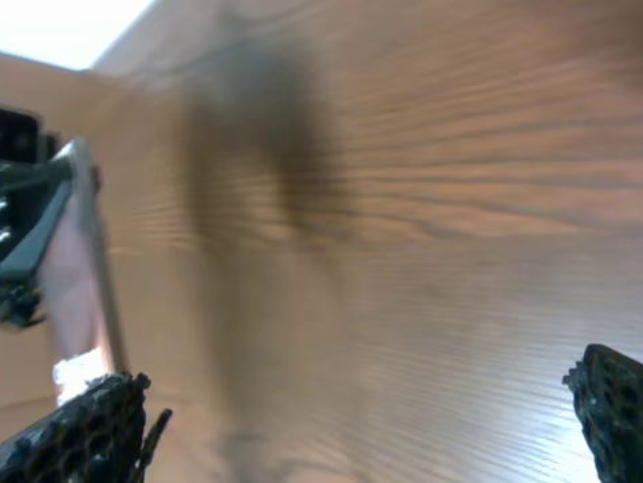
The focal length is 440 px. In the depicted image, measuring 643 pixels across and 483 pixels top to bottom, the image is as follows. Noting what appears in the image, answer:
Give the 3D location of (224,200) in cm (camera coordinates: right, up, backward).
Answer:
(-10.2, 4.3, -46.7)

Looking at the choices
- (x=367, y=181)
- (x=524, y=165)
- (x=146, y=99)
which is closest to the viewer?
(x=524, y=165)

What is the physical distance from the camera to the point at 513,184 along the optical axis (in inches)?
9.39

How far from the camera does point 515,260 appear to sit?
0.782 feet

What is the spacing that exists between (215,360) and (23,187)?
276 millimetres

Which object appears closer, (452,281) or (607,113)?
(607,113)

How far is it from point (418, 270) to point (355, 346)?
0.083 m

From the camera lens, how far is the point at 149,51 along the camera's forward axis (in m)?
0.612

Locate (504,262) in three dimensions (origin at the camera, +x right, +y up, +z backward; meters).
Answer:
(0.105, -0.012, -0.243)

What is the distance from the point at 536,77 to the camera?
0.751ft

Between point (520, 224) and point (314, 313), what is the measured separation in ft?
0.609

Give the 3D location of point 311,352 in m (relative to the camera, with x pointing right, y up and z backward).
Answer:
(-0.008, -0.093, -0.366)

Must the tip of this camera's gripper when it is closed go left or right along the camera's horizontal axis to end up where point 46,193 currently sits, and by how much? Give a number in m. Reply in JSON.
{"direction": "left", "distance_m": 0.164}

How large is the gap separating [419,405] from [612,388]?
0.224m

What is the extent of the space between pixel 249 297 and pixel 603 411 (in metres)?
0.372

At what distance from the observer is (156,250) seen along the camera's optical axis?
23.46 inches

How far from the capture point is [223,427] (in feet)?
1.552

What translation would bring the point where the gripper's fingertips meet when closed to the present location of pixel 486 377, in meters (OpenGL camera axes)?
(0.093, -0.046, -0.156)

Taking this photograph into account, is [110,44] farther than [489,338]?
Yes

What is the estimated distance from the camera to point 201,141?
1.643 ft

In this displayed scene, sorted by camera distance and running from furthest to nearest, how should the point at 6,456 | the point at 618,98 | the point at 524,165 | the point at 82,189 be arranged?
the point at 82,189 → the point at 524,165 → the point at 618,98 → the point at 6,456

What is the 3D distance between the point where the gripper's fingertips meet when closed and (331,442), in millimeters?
284

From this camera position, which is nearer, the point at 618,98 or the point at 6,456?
the point at 6,456

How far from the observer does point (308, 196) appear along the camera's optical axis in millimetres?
367

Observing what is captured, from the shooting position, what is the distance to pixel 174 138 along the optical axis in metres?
0.553

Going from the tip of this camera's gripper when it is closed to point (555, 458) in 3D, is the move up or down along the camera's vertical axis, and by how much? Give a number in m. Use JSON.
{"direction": "down", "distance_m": 0.081}

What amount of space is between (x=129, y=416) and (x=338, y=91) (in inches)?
11.66
